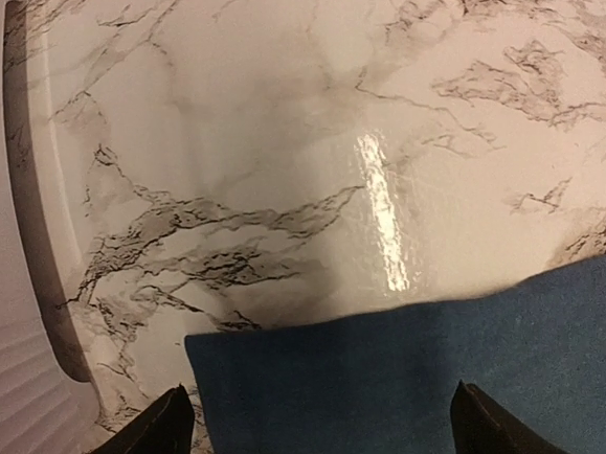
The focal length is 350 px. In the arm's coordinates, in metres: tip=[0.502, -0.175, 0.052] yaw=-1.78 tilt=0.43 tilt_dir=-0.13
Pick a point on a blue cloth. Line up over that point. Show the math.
Blue cloth: at (348, 392)
Going straight down, the gripper lands at: (325, 358)
Error right in the image ~ 0.009 m
Error up in the image ~ -0.017 m
Image right, in the arm's axes = (cos(yaw), sin(yaw)) = (cos(-1.78), sin(-1.78)) = (-0.208, -0.978)
Image up, in the arm's axes = (-sin(yaw), cos(yaw)) = (0.978, -0.208)
Move = error right * image right + error up * image up = 0.009 * (-0.208, -0.978) + (-0.017) * (0.978, -0.208) = (-0.018, -0.005) m
Target = tip + move = (0.502, -0.175) + (-0.018, -0.005) = (0.484, -0.180) m
Length of the move = sqrt((-0.018)**2 + (-0.005)**2) = 0.019 m
Already lined up (within 0.02 m)? 0.019 < 0.02, so yes
